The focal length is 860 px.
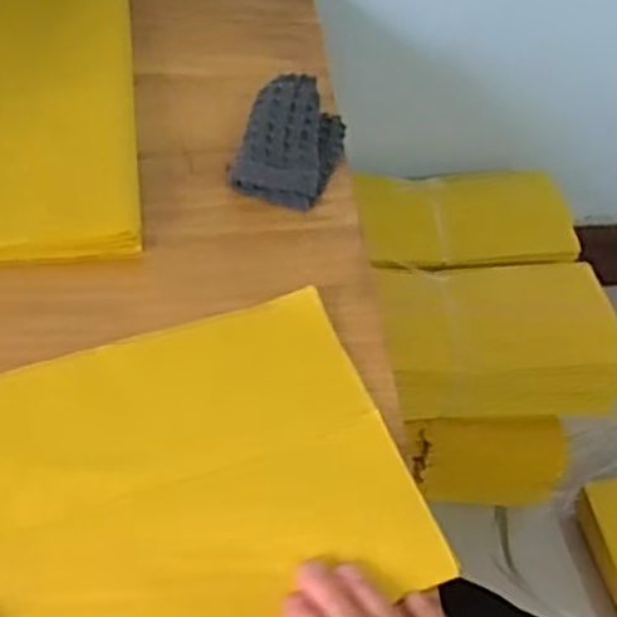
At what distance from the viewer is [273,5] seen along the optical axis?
31.37 inches

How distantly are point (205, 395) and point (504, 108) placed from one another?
0.82m

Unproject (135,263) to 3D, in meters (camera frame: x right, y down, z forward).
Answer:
(-0.119, -0.030, 0.588)

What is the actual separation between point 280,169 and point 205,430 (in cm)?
22.0

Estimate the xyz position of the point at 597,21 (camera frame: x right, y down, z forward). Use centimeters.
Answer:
(34.7, -34.2, 111.6)

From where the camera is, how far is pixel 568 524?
3.327 feet

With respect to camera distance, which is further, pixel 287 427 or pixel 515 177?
pixel 515 177

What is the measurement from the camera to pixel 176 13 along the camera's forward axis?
0.78 metres

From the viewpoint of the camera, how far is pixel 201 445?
19.46 inches

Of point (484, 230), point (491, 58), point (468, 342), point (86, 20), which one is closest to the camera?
point (86, 20)

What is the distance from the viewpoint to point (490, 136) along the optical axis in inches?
48.35

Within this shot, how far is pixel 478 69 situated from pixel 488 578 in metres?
0.66

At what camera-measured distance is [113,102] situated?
0.66 m

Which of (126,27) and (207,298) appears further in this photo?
(126,27)

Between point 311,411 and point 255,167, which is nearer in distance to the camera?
point 311,411

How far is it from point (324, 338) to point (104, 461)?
157 mm

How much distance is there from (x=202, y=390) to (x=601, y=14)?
0.83 meters

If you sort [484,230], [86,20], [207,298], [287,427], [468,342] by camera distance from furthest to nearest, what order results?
[484,230], [468,342], [86,20], [207,298], [287,427]

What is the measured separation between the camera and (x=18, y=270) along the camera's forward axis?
22.71 inches

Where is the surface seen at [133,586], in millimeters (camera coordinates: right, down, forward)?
(-93, 148, 444)

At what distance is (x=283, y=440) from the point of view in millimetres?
501

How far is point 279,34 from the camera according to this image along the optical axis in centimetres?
76.4

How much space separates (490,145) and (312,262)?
706 millimetres
